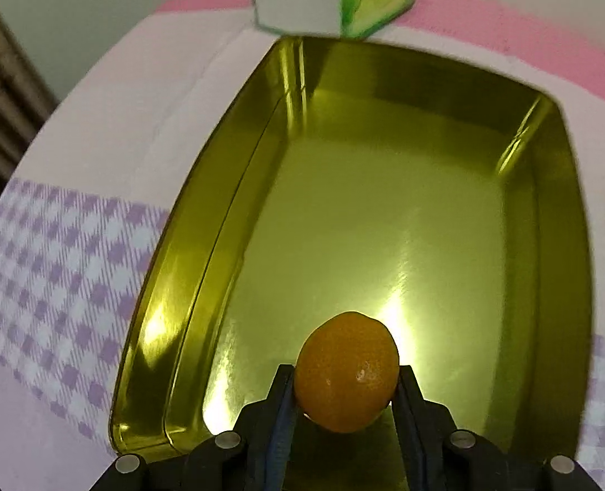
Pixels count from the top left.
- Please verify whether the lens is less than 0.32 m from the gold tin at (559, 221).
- Yes.
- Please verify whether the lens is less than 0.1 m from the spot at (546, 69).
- No.
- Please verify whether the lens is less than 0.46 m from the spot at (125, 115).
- Yes.
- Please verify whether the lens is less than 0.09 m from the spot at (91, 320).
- No.
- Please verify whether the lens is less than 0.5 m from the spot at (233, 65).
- Yes.
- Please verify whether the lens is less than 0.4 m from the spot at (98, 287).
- Yes.
